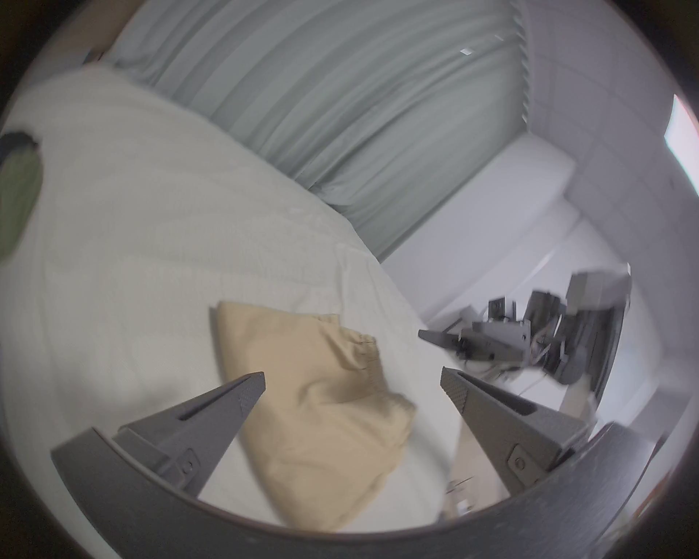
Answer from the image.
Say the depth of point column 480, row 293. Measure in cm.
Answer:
208.7 cm
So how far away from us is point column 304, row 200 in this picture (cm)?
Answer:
89.6 cm
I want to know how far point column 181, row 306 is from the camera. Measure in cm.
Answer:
16.4 cm
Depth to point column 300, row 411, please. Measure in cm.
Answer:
16.3 cm
